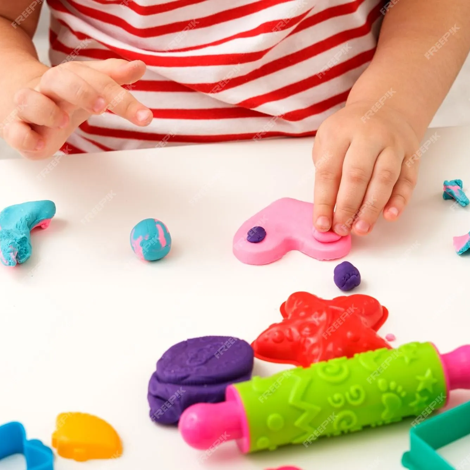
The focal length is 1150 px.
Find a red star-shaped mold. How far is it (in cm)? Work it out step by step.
Location: (322, 329)
Endpoints: (251, 344), (386, 316)
Apparent span = √((386 − 251)² + (344 − 316)²) = 138 px
True span ≈ 6.9 cm
Depth = focal length × true span ÷ apparent span = 1150 × 6.9 ÷ 138 = 57.5 cm
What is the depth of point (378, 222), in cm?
69.5
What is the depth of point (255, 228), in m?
0.655
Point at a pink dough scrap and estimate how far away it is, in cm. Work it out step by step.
Location: (285, 234)
Endpoints: (236, 234), (350, 236)
Apparent span = √((350 − 236)² + (236 − 234)²) = 114 px
True span ≈ 6.6 cm
Depth = focal length × true span ÷ apparent span = 1150 × 6.6 ÷ 114 = 66.6 cm
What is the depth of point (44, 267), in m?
0.661
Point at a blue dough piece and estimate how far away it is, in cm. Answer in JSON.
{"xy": [16, 230], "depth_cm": 67.1}
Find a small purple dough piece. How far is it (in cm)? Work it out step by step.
Location: (182, 397)
Endpoints: (148, 404), (250, 378)
Apparent span = √((250 − 148)² + (404 − 378)²) = 105 px
True span ≈ 4.9 cm
Depth = focal length × true span ÷ apparent span = 1150 × 4.9 ÷ 105 = 53.7 cm
